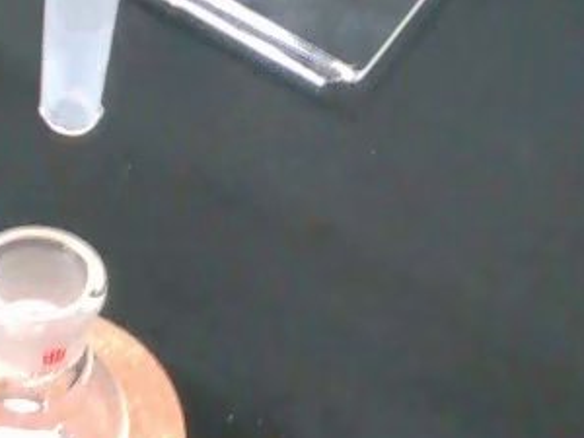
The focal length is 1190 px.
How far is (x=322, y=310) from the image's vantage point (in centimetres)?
35.9

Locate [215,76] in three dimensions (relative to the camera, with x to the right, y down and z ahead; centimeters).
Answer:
(-2.6, -4.8, 41.0)

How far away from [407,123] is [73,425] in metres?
0.186

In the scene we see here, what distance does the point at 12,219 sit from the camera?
0.359 meters

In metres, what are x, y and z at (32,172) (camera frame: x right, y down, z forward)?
(-0.080, -0.014, 0.371)

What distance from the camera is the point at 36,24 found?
40.9cm

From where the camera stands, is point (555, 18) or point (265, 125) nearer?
point (265, 125)

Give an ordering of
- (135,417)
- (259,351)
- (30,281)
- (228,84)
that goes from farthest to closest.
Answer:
(228,84)
(259,351)
(135,417)
(30,281)

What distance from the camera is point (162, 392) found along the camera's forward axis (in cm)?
29.9

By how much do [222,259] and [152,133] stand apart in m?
0.053

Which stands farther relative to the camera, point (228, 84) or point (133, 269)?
point (228, 84)

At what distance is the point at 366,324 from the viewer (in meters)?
0.359

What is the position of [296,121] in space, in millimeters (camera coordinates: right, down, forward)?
(2, -33, 404)

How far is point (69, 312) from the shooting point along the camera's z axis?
0.780 feet

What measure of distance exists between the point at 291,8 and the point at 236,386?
156mm

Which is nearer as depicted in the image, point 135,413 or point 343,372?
point 135,413

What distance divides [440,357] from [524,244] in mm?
57

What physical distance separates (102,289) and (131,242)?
0.120 m

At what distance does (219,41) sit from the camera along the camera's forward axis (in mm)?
420

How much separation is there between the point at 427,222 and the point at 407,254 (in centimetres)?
1.5

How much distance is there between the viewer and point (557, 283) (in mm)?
382

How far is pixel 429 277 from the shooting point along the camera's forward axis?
0.374m

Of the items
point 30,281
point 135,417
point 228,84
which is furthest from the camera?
point 228,84
